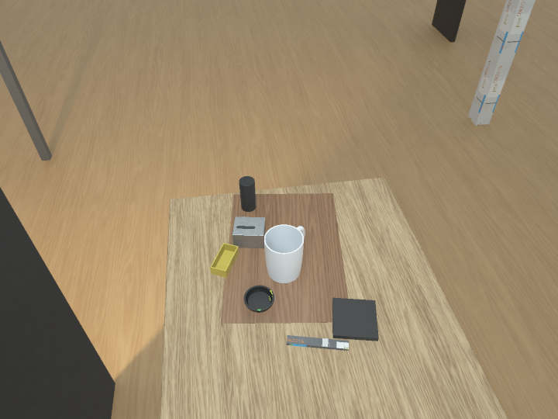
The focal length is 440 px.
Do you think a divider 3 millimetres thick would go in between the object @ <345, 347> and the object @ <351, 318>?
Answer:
Yes
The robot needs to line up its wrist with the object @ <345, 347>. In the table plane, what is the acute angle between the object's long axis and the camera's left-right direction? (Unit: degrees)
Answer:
6
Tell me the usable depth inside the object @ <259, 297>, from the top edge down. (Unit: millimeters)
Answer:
10
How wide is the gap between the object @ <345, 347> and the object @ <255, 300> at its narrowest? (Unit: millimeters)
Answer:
59
